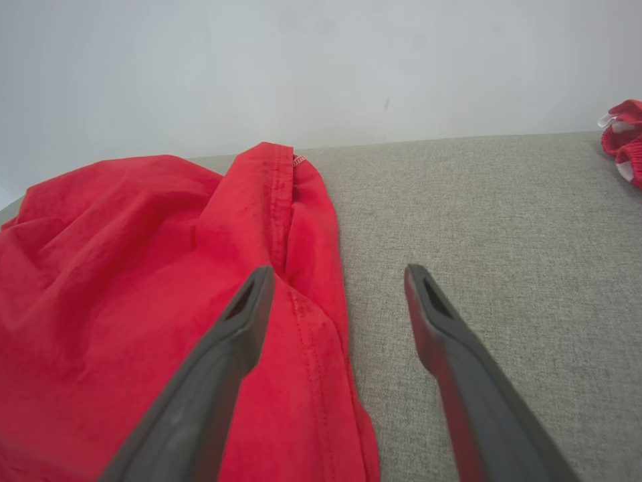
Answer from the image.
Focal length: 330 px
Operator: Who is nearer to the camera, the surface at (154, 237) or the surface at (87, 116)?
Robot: The surface at (154, 237).
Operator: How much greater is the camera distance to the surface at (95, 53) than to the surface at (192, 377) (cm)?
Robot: 50.1 centimeters.
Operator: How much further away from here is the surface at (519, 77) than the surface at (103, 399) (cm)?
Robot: 21.1 centimeters.
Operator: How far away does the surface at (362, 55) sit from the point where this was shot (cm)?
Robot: 43.5 centimeters.
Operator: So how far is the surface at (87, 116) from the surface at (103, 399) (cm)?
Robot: 69.4 centimeters.
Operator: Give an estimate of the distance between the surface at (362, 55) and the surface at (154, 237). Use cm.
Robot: 35.9 centimeters.
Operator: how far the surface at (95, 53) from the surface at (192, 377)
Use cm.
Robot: 70.8 centimeters.
